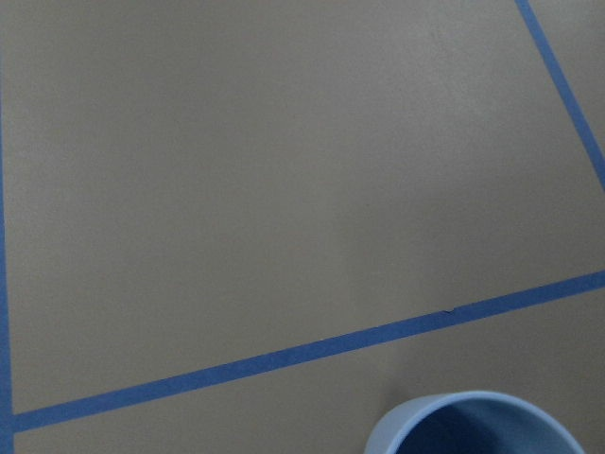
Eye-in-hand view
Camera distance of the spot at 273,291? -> about 27.3cm
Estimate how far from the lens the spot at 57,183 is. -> about 29.3cm
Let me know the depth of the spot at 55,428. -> about 25.1cm
